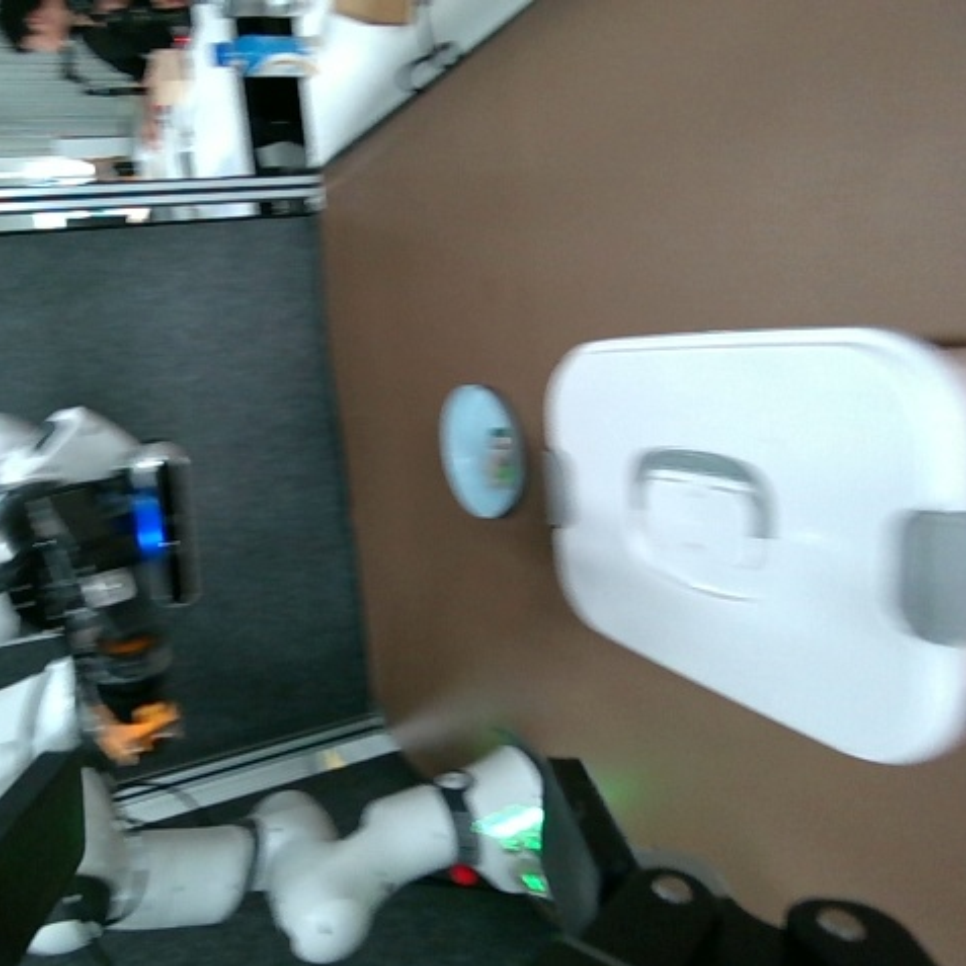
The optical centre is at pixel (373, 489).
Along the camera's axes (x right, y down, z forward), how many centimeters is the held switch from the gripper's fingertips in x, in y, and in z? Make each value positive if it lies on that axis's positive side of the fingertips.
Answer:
(-13.0, 7.6, 30.2)
